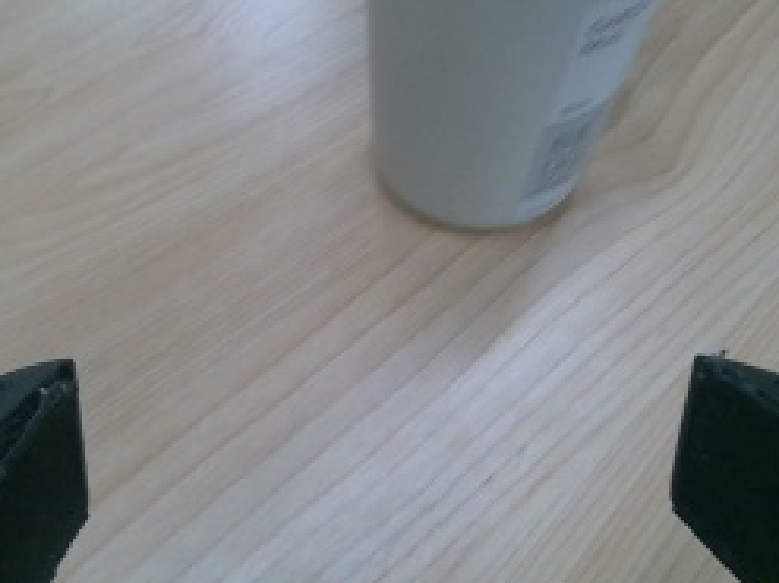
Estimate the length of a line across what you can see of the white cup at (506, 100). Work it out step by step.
Physical size ≈ 6.3 cm
Edge pixels: (373, 100), (610, 100)
Size in the image = 610 - 373 = 237 px
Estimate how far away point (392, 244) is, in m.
0.220
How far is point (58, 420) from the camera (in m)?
0.085
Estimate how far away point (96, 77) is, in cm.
26.7
